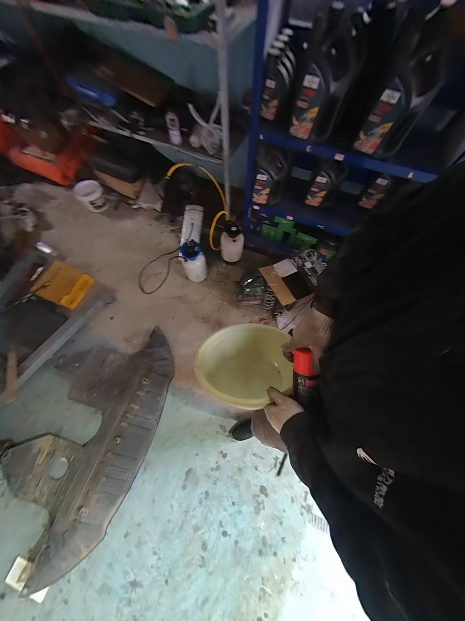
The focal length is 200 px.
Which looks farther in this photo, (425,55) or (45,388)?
(45,388)

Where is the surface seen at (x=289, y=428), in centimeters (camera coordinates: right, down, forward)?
(12.9, 26.5, 44.3)

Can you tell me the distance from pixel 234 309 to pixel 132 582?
5.468 feet

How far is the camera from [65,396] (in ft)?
4.51

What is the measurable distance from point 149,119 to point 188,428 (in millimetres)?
2008

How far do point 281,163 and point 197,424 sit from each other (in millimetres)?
1683

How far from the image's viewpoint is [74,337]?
1464mm

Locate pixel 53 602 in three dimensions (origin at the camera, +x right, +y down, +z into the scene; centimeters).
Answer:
(-93.4, 151.6, 102.4)

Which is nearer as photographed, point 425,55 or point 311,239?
point 425,55

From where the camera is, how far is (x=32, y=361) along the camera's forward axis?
4.293 ft

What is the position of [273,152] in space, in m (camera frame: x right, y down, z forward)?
(0.211, -0.820, 1.022)

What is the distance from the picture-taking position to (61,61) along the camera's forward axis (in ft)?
3.46

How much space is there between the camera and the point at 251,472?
3.994 feet

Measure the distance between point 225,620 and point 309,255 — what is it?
2.14 m

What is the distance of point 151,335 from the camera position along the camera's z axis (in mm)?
1456

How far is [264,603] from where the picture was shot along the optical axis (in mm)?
1017

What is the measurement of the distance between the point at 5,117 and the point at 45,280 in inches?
52.16

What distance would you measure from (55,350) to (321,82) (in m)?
2.03

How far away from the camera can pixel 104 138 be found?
1.60 metres

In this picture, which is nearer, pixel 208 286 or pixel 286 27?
pixel 286 27

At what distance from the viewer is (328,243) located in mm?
1494
